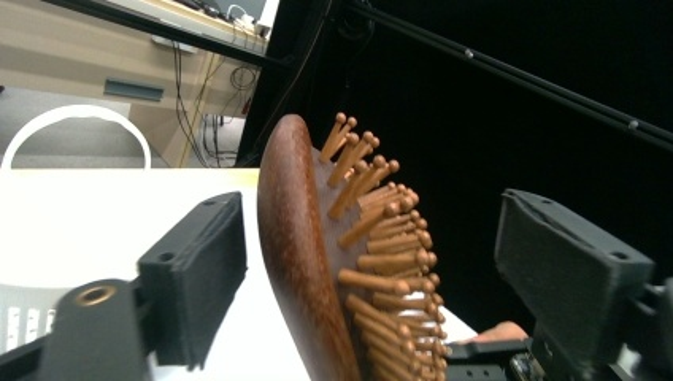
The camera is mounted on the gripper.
| distance from camera to the point at x=5, y=184 | 0.8 feet |
| farther one between the point at x=103, y=124 and the point at x=435, y=92 | The point at x=103, y=124 |
| the point at x=186, y=83 vs the point at x=264, y=307 depth delta | 3.6 feet |
